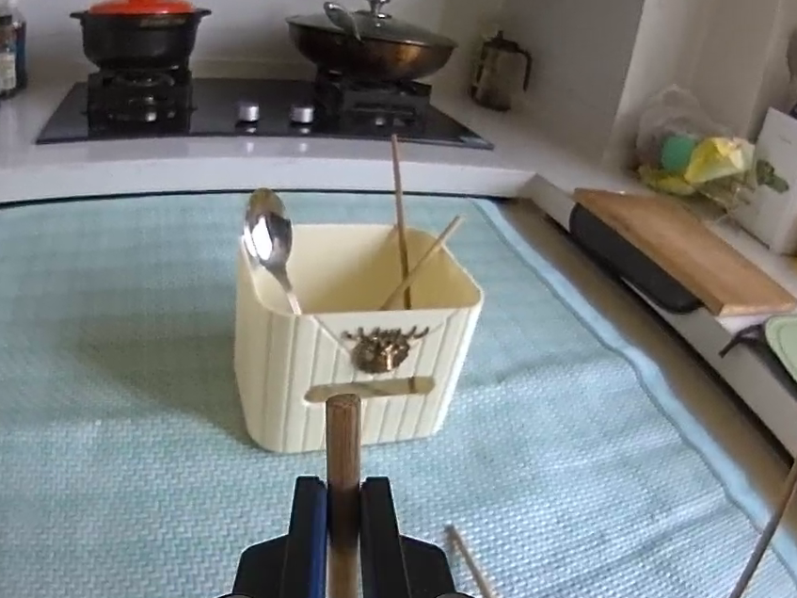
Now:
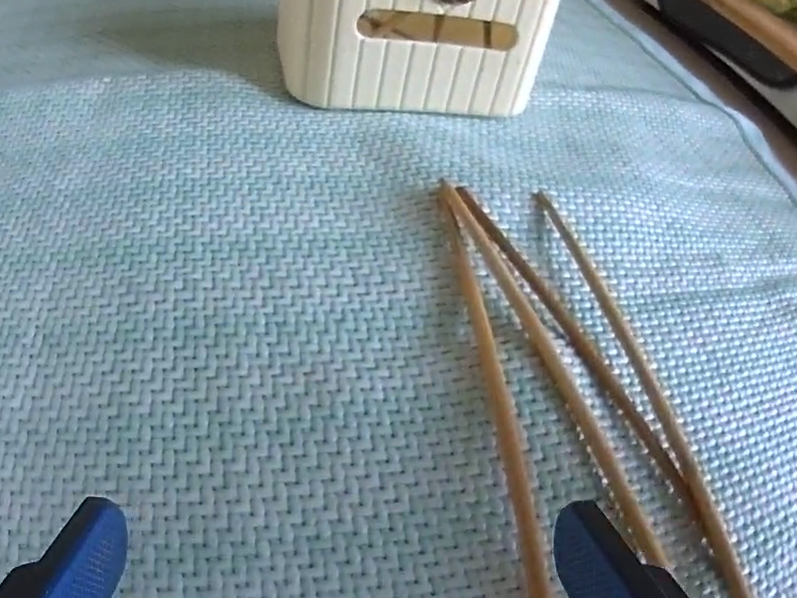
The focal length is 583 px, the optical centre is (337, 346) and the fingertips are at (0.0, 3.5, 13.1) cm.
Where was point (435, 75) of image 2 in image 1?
[368, 418]
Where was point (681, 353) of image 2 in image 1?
out of view
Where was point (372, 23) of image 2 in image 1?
[316, 394]
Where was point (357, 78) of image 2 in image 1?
[305, 429]
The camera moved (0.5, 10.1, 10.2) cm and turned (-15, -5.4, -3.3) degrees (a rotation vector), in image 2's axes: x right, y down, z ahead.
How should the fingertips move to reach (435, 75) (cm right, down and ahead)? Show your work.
Match in image 1: (368, 418)
Lens distortion: too large to triangulate
Depth by eye ≈ 30.0 cm
Right of the camera ≈ 5.5 cm
Down from the camera ≈ -15.3 cm
From the fingertips = (right, down, depth) - fingertips = (5.5, -15.3, 30.0) - (0.0, 3.5, 13.1) = (5.5, -18.8, 16.9) cm
Between the fingers? no
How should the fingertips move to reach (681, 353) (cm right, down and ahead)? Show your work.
Match in image 1: out of view, so can't triangulate
Depth by eye ≈ 22.7 cm
Right of the camera ≈ 15.4 cm
Down from the camera ≈ 0.3 cm
From the fingertips = (right, down, depth) - fingertips = (15.4, 0.3, 22.7) - (0.0, 3.5, 13.1) = (15.4, -3.2, 9.6) cm
Between the fingers? no
